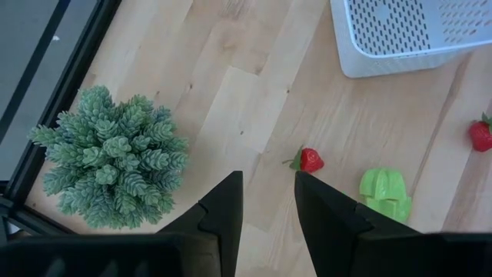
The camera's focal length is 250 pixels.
Which direction word would guide someone correctly about where the strawberry @ (x=308, y=162) is relative to the spiky plant, left or right? Return JSON.
Answer: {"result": "right"}
For someone standing across from the camera and looking straight back at it, is the spiky plant to the left or right of the strawberry @ (x=308, y=162)? Return JSON.
Answer: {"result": "right"}
